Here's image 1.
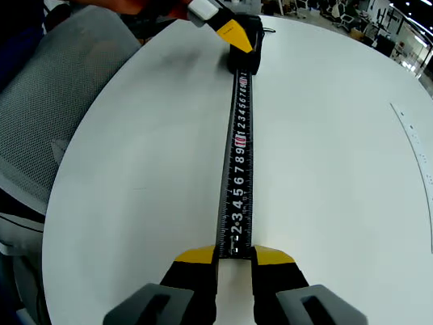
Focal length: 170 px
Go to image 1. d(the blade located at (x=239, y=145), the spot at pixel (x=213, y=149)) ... 3.0 centimetres.
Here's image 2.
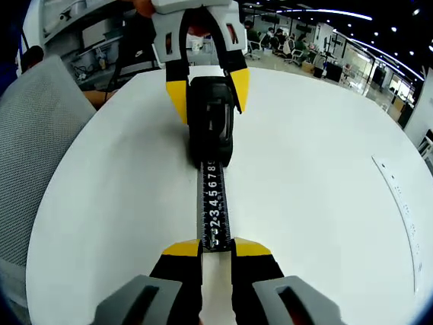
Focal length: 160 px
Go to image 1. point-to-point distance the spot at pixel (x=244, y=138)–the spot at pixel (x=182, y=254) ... 11.3 centimetres.
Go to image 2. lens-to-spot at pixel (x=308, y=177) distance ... 17.5 centimetres.
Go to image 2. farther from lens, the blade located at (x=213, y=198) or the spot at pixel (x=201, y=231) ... The blade located at (x=213, y=198).
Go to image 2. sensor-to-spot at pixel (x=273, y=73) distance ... 45.8 centimetres.
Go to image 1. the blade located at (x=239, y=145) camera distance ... 15.4 centimetres.
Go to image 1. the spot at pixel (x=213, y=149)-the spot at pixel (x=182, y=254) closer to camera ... The spot at pixel (x=182, y=254).
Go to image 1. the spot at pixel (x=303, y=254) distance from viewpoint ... 11.6 centimetres.
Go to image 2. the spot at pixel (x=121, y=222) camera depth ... 13.2 centimetres.
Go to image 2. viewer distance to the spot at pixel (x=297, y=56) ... 381.4 centimetres.
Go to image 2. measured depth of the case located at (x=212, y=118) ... 14.7 centimetres.
